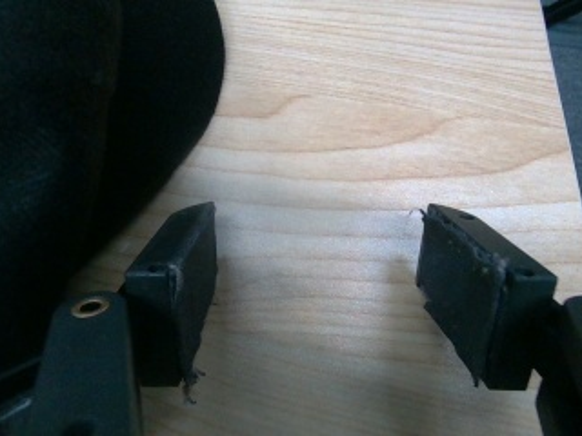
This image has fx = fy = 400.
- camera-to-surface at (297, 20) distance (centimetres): 16.3
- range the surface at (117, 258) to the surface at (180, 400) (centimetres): 4.4
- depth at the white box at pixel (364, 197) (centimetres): can't see any white box
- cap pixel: (31, 137)
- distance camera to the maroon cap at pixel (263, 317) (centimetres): can't see any maroon cap
